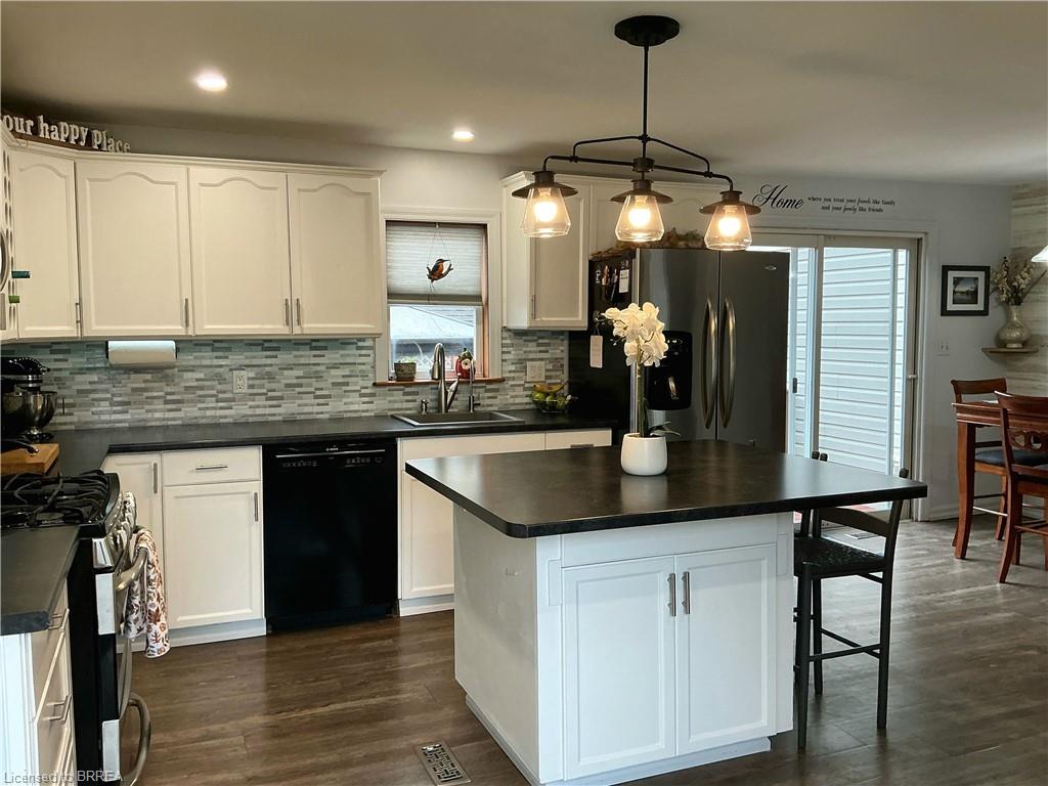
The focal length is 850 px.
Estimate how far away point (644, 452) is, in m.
2.773
